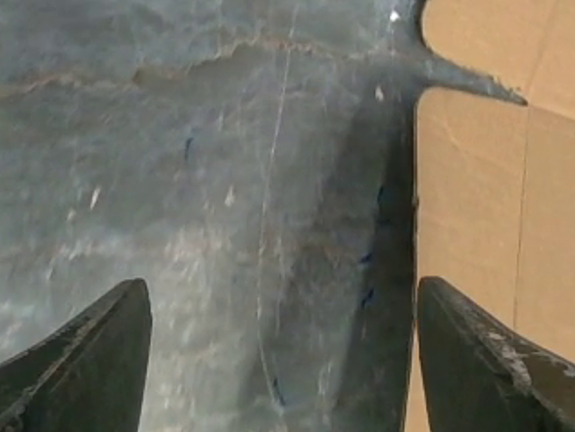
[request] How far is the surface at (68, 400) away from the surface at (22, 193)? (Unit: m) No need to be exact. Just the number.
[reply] 0.11
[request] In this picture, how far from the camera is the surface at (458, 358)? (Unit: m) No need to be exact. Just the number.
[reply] 0.11
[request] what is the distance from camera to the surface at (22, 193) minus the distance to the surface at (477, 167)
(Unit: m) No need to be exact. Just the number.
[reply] -0.04
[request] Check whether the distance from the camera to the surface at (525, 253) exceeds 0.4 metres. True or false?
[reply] False
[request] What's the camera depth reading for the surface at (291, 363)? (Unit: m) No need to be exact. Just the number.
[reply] 0.23
